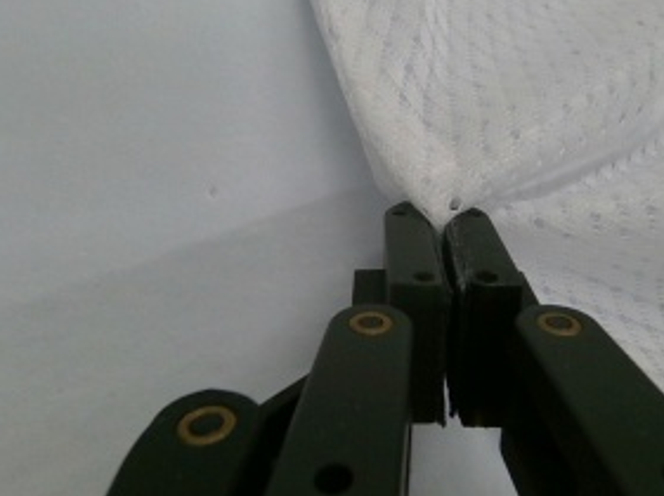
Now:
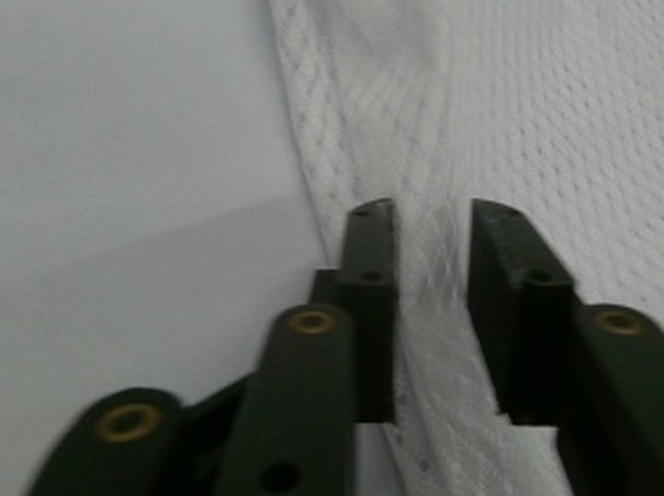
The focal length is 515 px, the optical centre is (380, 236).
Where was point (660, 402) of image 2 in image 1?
on the gripper
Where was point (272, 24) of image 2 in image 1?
out of view
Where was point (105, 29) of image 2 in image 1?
out of view
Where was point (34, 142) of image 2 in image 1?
out of view
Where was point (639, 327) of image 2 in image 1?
on the gripper
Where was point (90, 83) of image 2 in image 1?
out of view
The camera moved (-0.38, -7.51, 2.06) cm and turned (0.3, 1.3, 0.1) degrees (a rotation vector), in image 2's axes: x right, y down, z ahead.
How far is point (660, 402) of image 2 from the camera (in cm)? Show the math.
Same point in image 1: it moves with the camera, so can't triangulate
Depth by eye ≈ 5.6 cm
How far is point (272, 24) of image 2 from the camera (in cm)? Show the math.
Same point in image 1: out of view, so can't triangulate
Depth by eye ≈ 12.3 cm
